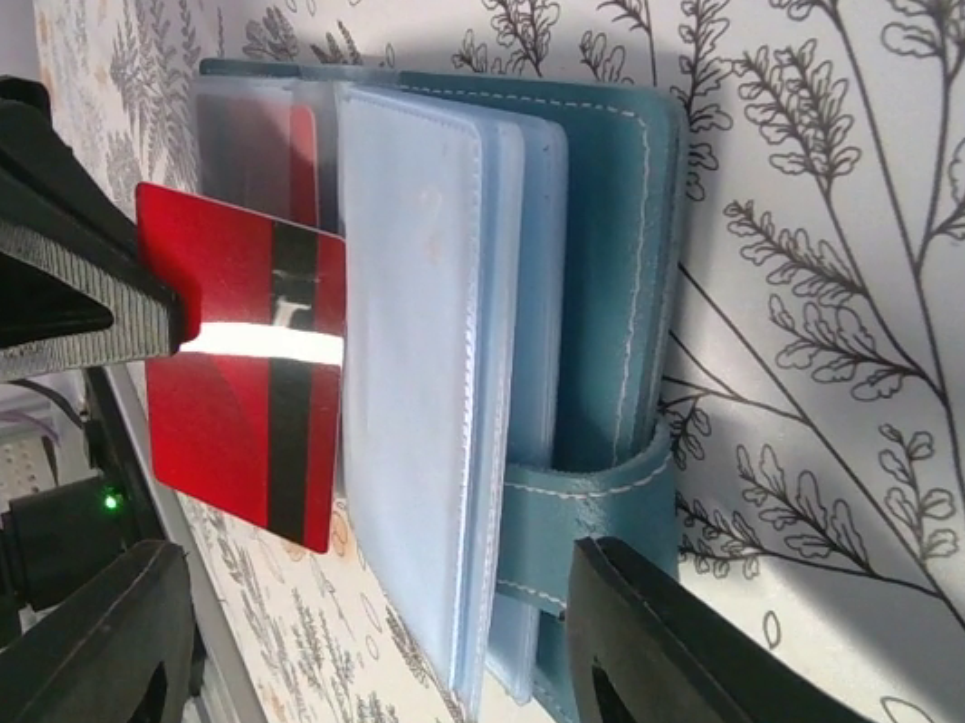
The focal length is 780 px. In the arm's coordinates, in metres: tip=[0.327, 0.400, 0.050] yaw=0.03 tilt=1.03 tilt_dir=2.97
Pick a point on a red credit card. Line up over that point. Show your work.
Red credit card: at (243, 392)
Where the gripper would land: (538, 525)
Gap right in the picture ≈ -0.086 m
Gap up in the picture ≈ -0.007 m (measured in the arm's xy plane; from this camera angle, the point appears above the landing spot)
Picture right, in the arm's axes = (cos(yaw), sin(yaw)) = (cos(0.03), sin(0.03)) = (1.000, 0.030)
Picture up, in the arm's axes = (-sin(yaw), cos(yaw)) = (-0.030, 1.000)
Move = gap right × picture right + gap up × picture up = -0.086 × (1.000, 0.030) + (-0.007) × (-0.030, 1.000) = (-0.086, -0.010) m
Target = tip + move = (0.327, 0.400) + (-0.086, -0.010) = (0.241, 0.390) m
Distance to move = √((-0.086)² + (-0.010)²) = 0.087 m
Already lined up (within 0.02 m)? 0.087 ≥ 0.02, so no
